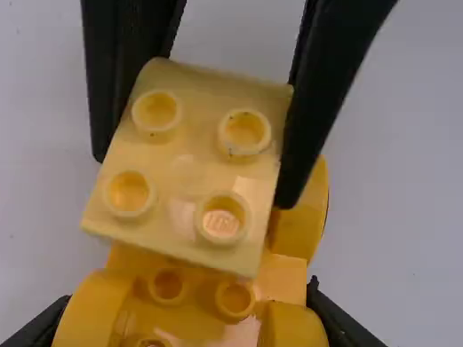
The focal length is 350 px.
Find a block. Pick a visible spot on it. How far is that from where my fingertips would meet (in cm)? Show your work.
Where the fingertips would meet: at (188, 311), depth ≈ 9.5 cm
Block: at (183, 191), depth ≈ 6.6 cm
Ahead = object depth − fingertip depth = 6.6 − 9.5 = -2.9 cm
Right of the fingertips ≈ -0.1 cm
Down from the fingertips ≈ -3.3 cm
Total distance = √(ahead² + right² + down²) = √((-2.9)² + (-0.1)² + (-3.3)²) = 4.4 cm
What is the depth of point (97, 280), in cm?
7.9
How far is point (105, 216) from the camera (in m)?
0.064
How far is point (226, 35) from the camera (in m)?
0.174
